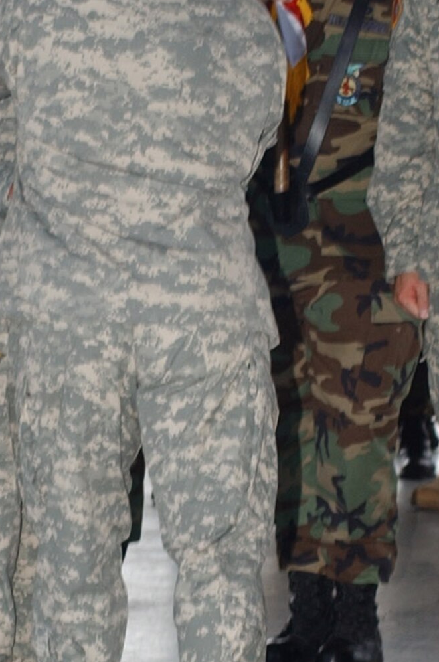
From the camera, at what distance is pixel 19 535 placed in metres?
8.31

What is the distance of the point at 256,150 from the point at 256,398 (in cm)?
47

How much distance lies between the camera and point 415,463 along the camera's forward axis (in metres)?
14.1

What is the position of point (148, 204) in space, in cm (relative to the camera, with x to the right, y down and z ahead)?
(-13, -23, 711)

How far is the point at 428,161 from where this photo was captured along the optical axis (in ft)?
29.4

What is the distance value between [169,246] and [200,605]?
68 cm

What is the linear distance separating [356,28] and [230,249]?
2.56 metres

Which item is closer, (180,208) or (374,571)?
(180,208)

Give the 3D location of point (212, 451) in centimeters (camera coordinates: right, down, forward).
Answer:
(-1, 23, 723)

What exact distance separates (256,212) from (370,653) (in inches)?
47.6

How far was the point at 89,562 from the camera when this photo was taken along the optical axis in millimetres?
7292

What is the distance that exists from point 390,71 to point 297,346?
4.57ft

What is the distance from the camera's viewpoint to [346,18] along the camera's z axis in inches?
387

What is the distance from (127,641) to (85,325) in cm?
324

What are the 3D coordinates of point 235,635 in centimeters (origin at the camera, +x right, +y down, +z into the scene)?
(3, 57, 720)

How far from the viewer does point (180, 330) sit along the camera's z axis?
7149mm

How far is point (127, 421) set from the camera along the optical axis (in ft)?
24.1

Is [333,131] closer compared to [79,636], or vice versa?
[79,636]

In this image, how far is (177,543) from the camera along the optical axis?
7264 millimetres

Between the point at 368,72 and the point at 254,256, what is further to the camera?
the point at 368,72

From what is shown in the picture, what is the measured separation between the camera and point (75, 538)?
7284 mm
